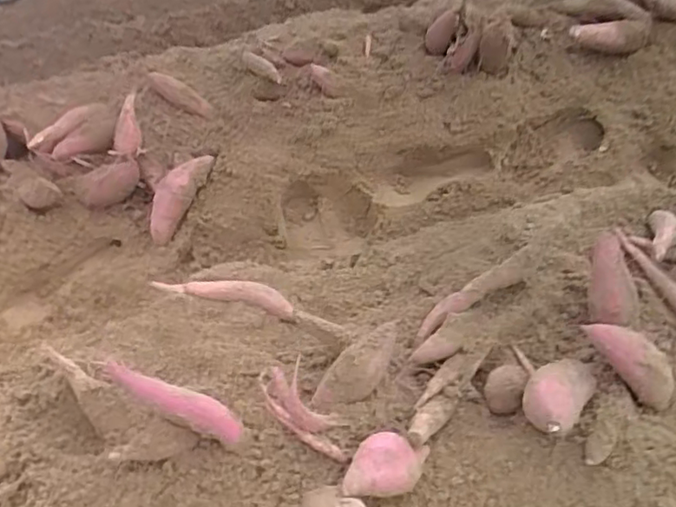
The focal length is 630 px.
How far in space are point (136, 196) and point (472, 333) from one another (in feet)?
3.076

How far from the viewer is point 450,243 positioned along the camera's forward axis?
46.48 inches

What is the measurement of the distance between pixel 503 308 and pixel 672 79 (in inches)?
32.77

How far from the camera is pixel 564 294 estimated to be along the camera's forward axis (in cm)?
102.7

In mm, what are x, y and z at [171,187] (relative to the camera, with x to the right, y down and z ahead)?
(-386, -154, 1472)

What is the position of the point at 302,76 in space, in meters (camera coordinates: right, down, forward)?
(-0.090, -0.449, 1.597)

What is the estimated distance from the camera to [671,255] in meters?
1.075

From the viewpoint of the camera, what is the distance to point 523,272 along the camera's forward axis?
1.017 m

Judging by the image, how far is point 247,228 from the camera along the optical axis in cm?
144.2

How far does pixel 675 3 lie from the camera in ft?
4.872

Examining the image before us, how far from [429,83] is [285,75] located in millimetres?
388

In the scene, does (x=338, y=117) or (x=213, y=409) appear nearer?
(x=213, y=409)

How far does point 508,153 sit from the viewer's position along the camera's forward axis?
4.862ft

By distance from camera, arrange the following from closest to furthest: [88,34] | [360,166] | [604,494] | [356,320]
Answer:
[604,494]
[356,320]
[360,166]
[88,34]

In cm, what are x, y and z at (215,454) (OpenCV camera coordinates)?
(-17.2, 28.3, 88.9)

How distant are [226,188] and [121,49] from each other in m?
0.867

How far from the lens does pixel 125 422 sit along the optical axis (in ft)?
3.038

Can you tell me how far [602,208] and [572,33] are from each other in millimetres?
551

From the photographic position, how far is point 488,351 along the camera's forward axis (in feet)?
3.282

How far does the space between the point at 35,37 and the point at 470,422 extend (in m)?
2.064

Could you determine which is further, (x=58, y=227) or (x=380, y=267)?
(x=58, y=227)

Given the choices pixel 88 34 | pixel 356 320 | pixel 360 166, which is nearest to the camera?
pixel 356 320

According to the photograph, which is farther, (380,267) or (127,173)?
(127,173)
